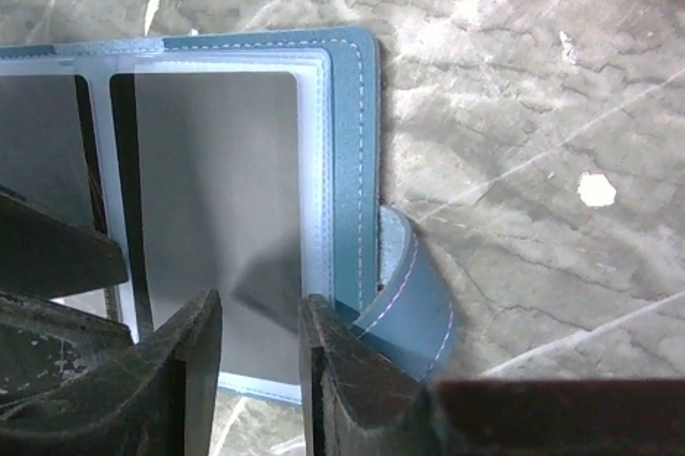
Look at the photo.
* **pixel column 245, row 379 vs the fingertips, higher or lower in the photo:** lower
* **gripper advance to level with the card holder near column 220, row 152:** 0.03m
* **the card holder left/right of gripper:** left
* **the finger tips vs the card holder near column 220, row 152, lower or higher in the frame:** lower
